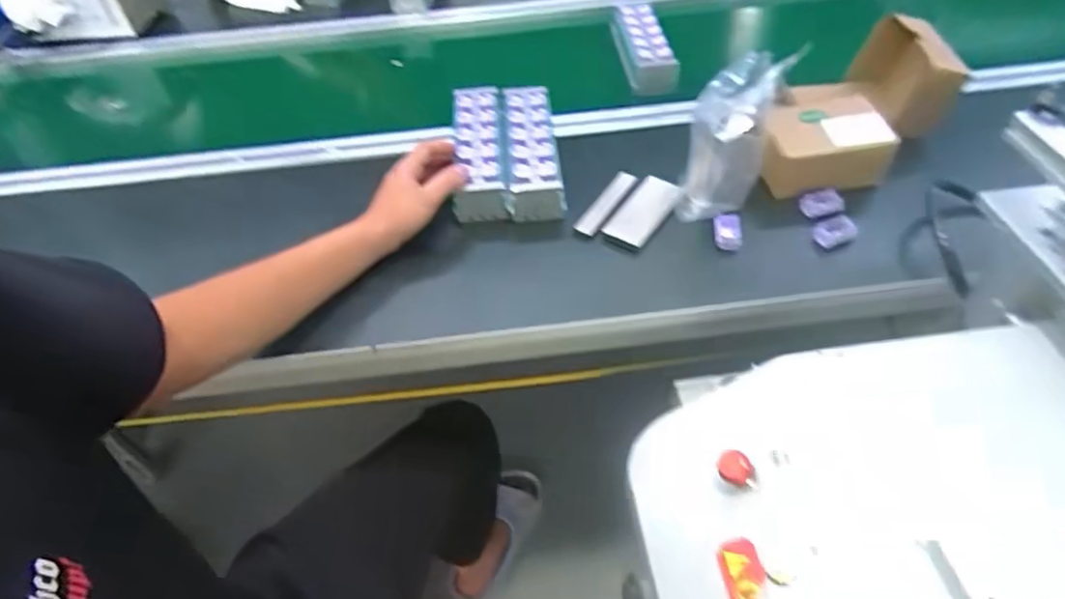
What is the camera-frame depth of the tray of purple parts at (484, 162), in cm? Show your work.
Edge pixels: (472, 87), (482, 222)
Real span across the view ≈ 15.1 cm
Span in the image = √((482 − 472)² + (222 − 87)²) = 135 px
Focal length ≈ 620 px
Distance from the camera = focal length × real span ÷ span in the image = 620 × 15.1 ÷ 135 = 69.3 cm
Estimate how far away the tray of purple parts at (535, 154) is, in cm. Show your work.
Edge pixels: (529, 86), (539, 221)
Real span across the view ≈ 15.4 cm
Span in the image = √((539 − 529)² + (221 − 86)²) = 135 px
Distance from the camera = focal length × real span ÷ span in the image = 620 × 15.4 ÷ 135 = 70.7 cm
